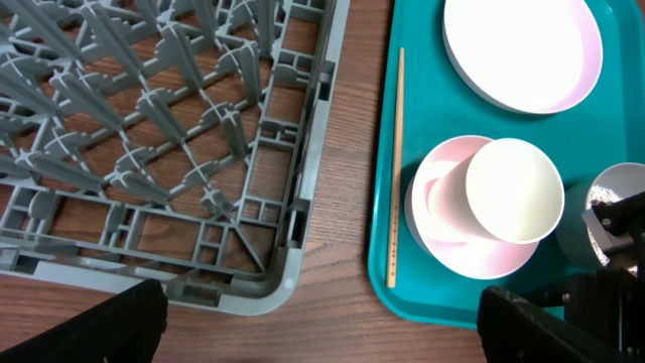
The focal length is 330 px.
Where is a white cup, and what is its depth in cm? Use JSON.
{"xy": [496, 200], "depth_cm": 22.8}
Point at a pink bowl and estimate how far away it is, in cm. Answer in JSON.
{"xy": [485, 258], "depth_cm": 27.7}
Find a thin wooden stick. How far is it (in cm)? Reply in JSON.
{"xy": [393, 253], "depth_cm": 29.6}
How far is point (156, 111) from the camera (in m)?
0.211
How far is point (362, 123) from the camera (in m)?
0.322
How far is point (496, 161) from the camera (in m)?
0.234
